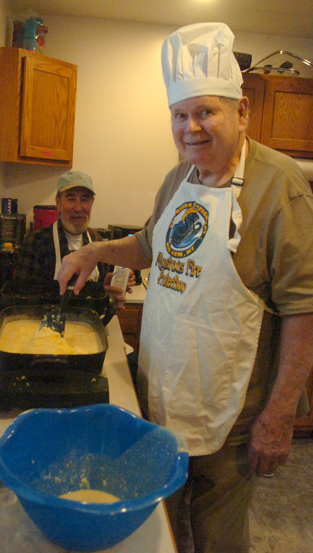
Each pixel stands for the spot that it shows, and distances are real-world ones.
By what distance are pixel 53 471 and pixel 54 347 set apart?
0.35 meters

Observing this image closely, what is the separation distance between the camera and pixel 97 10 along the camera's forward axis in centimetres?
260

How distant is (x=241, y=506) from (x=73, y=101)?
2.44 metres

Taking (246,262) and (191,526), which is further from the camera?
(191,526)

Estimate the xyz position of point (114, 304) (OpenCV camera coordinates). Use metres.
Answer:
(-0.14, 0.10, 1.37)

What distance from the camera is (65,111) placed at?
2.57 metres

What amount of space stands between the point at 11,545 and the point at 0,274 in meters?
1.81

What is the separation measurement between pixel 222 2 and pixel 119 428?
8.46ft

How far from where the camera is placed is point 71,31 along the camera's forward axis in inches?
107

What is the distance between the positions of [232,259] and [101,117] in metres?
2.31

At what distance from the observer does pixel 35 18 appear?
2451 millimetres

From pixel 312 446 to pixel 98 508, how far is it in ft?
8.03

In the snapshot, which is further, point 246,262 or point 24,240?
point 24,240

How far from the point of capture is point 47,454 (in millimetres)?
660

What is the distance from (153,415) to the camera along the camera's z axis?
1008 mm

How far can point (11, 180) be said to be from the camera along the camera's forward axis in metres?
2.83

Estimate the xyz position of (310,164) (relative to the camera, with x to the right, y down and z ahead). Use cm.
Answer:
(101, -73, 264)

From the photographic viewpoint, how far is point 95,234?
96.6 inches

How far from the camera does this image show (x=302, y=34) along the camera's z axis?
281cm

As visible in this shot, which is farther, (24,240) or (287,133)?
(287,133)

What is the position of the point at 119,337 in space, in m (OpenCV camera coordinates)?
(-0.13, 0.21, 1.36)

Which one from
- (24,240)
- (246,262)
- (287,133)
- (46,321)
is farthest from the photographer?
(287,133)

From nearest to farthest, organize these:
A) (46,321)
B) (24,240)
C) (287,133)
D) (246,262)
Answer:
1. (246,262)
2. (46,321)
3. (24,240)
4. (287,133)
